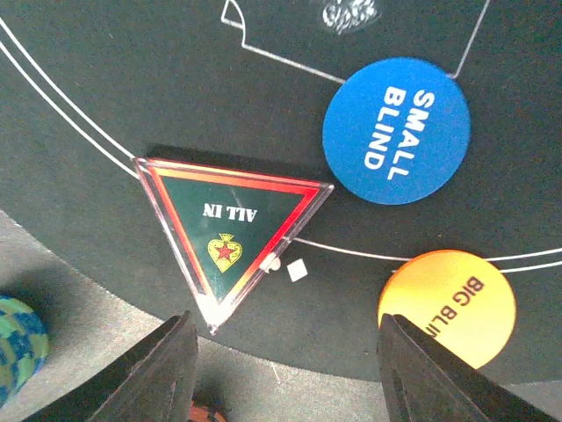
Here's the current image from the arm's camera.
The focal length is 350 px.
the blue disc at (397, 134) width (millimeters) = 49
